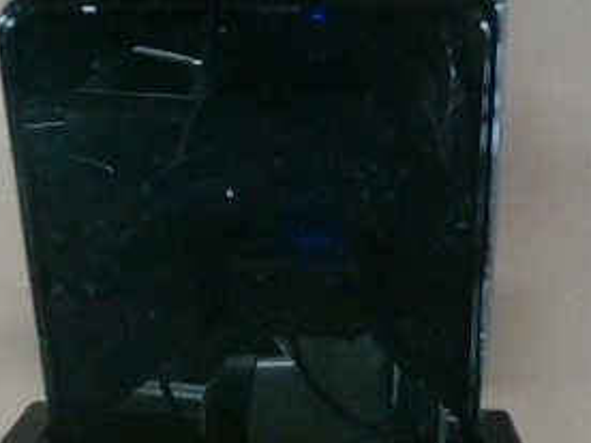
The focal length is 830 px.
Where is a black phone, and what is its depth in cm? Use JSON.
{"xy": [255, 165], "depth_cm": 11.7}
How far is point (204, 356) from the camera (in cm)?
12.6
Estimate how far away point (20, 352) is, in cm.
20.3
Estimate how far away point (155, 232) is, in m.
0.121
